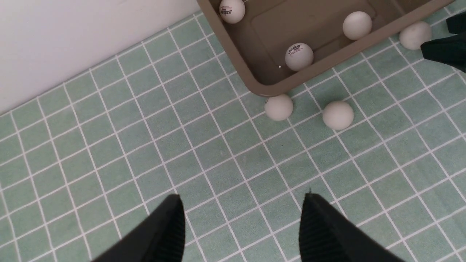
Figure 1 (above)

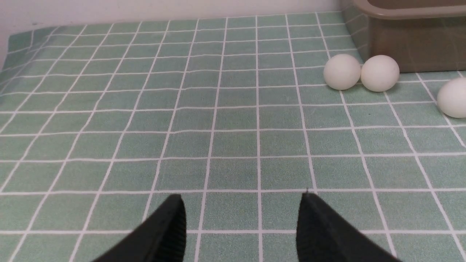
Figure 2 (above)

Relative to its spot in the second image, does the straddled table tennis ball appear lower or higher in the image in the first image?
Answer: lower
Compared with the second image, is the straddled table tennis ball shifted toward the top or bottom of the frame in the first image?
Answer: bottom
